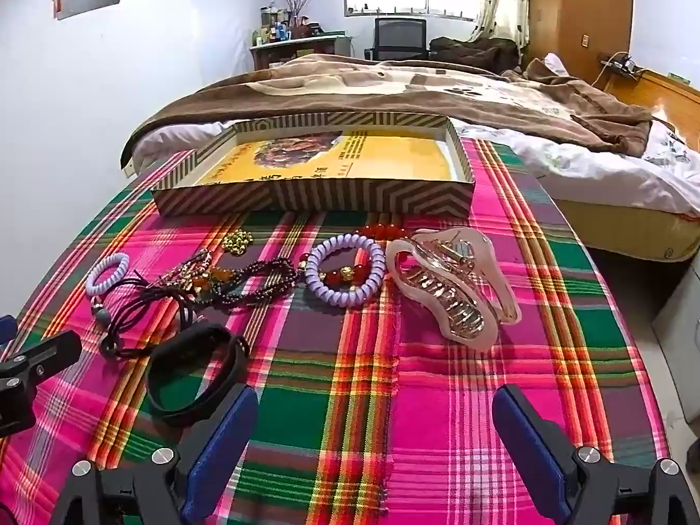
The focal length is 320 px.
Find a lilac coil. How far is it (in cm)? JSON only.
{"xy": [338, 298], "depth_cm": 19.7}
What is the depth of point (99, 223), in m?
0.31
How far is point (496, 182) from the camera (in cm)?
32.5
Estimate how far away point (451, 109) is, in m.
0.73
